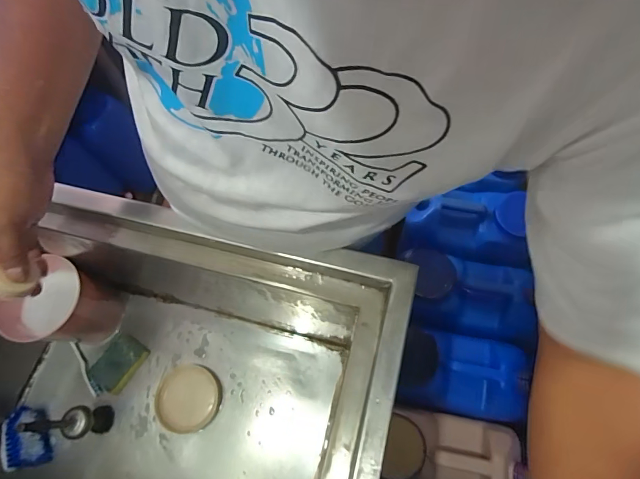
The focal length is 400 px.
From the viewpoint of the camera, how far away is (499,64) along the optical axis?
169mm

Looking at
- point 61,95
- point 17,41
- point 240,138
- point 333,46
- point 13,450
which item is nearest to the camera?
point 333,46

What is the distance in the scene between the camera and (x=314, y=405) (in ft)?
2.496

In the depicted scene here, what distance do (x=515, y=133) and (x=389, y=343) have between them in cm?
26.0

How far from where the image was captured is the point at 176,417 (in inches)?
29.55

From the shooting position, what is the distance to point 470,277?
89.2 centimetres

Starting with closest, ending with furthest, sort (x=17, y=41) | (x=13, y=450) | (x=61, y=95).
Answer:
(x=17, y=41) → (x=61, y=95) → (x=13, y=450)

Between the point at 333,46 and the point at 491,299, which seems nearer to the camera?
the point at 333,46

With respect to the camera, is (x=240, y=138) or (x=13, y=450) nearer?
(x=240, y=138)

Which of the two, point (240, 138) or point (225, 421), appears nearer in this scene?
point (240, 138)

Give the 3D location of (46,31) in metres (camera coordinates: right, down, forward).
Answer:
(-0.247, -0.188, 0.358)

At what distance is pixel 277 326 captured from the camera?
2.674ft

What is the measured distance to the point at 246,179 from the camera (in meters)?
0.330

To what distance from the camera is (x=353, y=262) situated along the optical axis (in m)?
0.430

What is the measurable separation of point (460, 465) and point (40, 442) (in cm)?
79.2

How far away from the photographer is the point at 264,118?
28.3 cm

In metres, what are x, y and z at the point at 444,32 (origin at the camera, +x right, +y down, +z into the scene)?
(0.054, -0.090, 0.171)

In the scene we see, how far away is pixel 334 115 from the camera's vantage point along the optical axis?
0.232 m

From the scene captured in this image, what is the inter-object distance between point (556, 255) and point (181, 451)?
755 mm

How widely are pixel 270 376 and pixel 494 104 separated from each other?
0.707 metres

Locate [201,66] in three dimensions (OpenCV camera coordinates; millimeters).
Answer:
(-77, -112, 256)

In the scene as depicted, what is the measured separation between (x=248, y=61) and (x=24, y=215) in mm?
266

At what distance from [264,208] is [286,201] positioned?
25 mm
